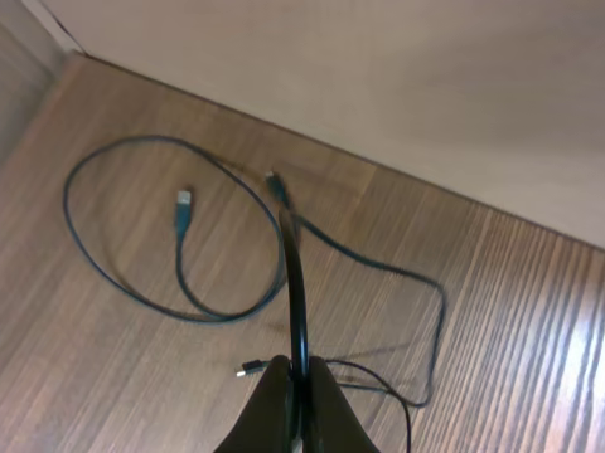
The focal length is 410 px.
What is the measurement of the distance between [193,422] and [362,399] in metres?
0.16

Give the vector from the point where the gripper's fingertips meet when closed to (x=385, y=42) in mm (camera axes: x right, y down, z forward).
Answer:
(52, -149, 157)

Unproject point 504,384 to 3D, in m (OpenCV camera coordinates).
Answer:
(0.180, 0.141, 0.363)

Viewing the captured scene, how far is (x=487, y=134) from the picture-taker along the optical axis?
29.5cm

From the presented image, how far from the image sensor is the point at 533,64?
0.720 ft

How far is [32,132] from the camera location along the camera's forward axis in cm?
45.7

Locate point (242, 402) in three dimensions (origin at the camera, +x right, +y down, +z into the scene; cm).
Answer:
(-5.5, 16.2, 37.5)

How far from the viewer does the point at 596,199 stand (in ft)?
1.02

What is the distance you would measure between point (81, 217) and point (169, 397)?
20.8 cm

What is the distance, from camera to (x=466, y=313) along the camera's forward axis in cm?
38.0

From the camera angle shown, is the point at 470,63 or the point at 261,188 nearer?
the point at 470,63

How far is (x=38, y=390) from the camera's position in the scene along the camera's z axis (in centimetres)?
38.9

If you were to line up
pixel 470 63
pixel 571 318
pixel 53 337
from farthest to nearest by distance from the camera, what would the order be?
pixel 53 337 → pixel 571 318 → pixel 470 63

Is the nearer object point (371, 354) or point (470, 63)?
point (470, 63)

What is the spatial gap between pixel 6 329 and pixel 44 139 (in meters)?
0.21

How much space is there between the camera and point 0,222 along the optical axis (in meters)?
0.43

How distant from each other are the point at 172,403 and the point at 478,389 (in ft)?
0.92

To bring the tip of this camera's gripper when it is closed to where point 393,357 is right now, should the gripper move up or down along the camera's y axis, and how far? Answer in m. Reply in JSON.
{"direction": "down", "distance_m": 0.086}

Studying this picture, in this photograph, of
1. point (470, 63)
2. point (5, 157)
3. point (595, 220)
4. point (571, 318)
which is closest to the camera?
point (470, 63)

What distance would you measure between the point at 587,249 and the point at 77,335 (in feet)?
1.64

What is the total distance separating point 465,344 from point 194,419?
258 mm

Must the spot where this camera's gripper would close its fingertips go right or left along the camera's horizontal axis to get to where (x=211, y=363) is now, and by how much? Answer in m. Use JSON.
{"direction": "left", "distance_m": 0.085}

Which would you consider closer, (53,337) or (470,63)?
(470,63)

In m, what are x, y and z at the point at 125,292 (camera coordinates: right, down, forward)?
(-0.177, 0.066, 0.407)

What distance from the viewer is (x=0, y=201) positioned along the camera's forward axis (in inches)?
17.32

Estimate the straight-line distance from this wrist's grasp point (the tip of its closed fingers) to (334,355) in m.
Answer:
0.30

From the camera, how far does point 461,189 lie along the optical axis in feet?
1.29
